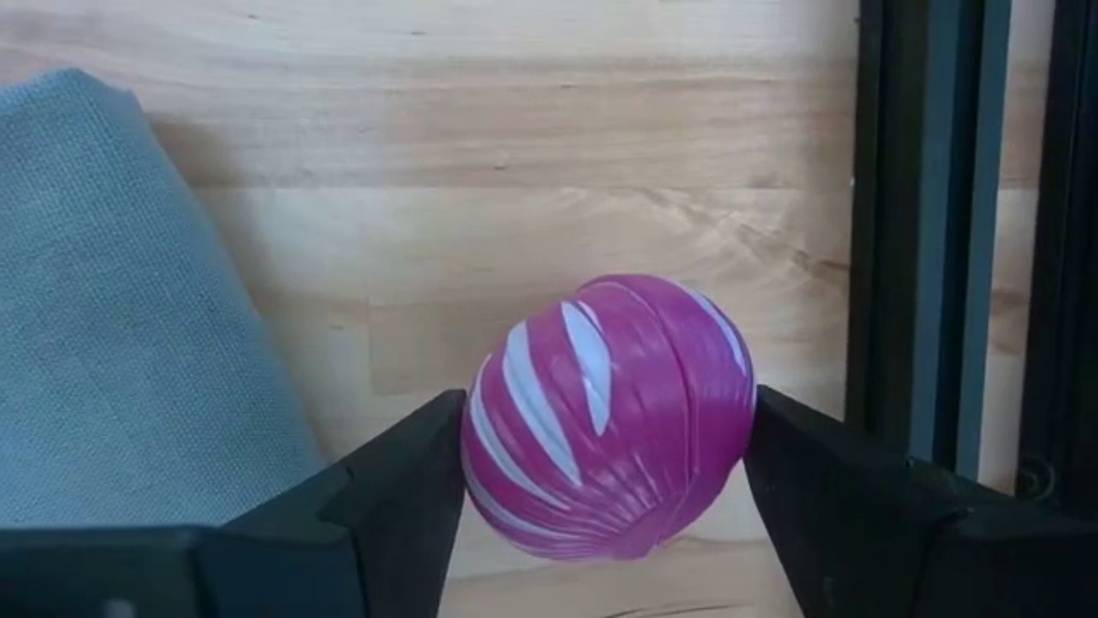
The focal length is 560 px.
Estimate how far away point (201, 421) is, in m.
0.09
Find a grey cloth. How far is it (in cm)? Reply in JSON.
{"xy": [155, 430], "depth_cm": 9.2}
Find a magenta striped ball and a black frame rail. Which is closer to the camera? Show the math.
Magenta striped ball: at (611, 404), depth ≈ 8.1 cm
Black frame rail: at (932, 42), depth ≈ 11.2 cm
Comparison: 8.1 < 11.2
Closer to the camera: magenta striped ball
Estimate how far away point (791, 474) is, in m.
0.09
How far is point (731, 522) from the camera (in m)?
0.14
